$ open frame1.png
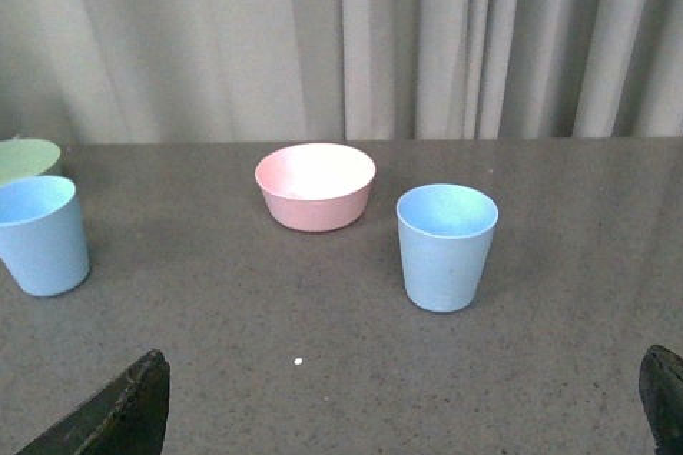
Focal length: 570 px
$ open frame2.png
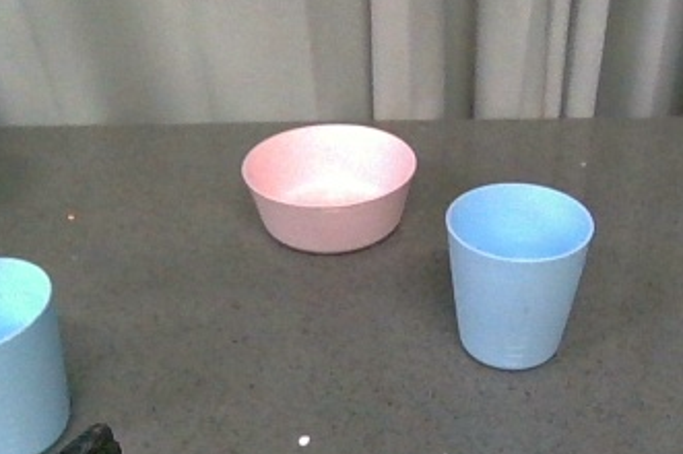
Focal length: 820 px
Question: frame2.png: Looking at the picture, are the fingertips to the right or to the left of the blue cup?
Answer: left

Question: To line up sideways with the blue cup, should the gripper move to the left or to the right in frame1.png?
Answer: right

